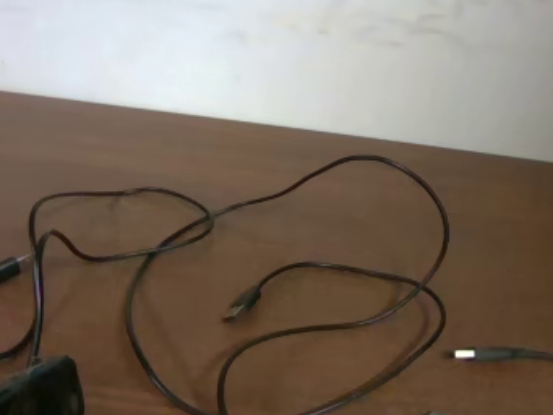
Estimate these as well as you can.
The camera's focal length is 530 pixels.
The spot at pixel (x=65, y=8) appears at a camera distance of 58.5 centimetres.
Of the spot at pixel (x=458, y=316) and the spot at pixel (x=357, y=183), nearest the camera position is the spot at pixel (x=458, y=316).
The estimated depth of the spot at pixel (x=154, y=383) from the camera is 29.9 centimetres.
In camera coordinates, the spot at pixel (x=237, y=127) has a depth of 61.4 centimetres.
